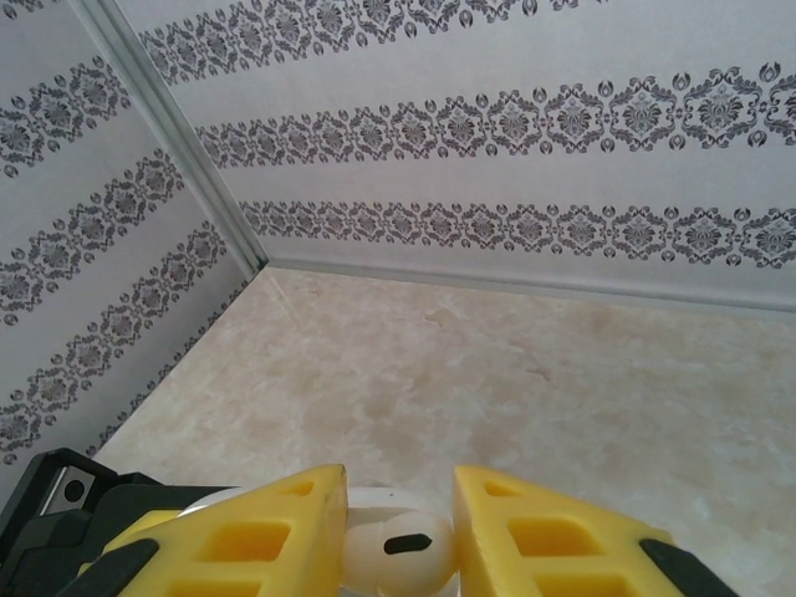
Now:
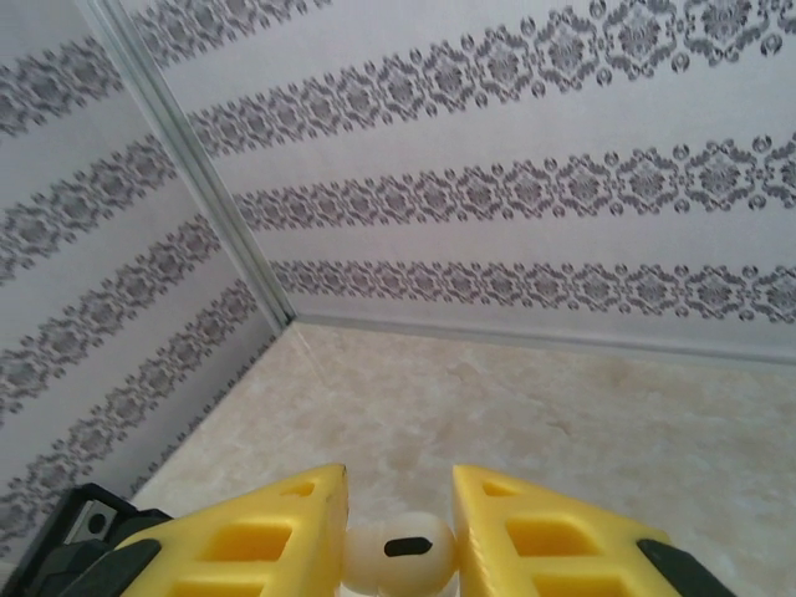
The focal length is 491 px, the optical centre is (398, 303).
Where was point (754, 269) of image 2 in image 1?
[746, 211]
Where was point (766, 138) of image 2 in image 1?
[775, 66]
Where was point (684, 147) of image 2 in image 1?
[685, 75]
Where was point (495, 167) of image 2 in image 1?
[480, 97]
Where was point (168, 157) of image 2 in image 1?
[120, 83]
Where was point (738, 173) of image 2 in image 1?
[740, 106]
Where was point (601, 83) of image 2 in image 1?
[599, 0]
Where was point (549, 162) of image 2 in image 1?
[538, 92]
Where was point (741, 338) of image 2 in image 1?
[726, 284]
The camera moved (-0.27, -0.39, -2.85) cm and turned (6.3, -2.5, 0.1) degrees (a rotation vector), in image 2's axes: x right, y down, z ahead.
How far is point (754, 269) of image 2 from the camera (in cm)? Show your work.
Same point in image 1: (746, 211)
Lens distortion: small
With the camera's turn undone = (746, 211) rotated by (-6.3, 2.5, -0.1) degrees = (774, 263)
Disparity in x = 774 - 754 = 20 px
Pixels from centre = 774 - 398 = 376 px
Depth = (focal length · move right - pixels from centre · move ahead) / disparity = (491 · (-0.27) - 376 · (-2.85)) / 20 = (-132.57 - (-1071.6)) / 20 = 939.03 / 20 = 47.0 cm
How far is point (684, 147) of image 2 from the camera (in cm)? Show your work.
Same point in image 1: (685, 75)
Lens distortion: small
With the camera's turn undone = (685, 75) rotated by (-6.3, 2.5, -0.1) degrees = (701, 132)
Disparity in x = 701 - 684 = 17 px
Pixels from centre = 701 - 398 = 303 px
Depth = (focal length · move right - pixels from centre · move ahead) / disparity = (491 · (-0.27) - 303 · (-2.85)) / 17 = (-132.57 - (-863.55)) / 17 = 730.98 / 17 = 43.0 cm
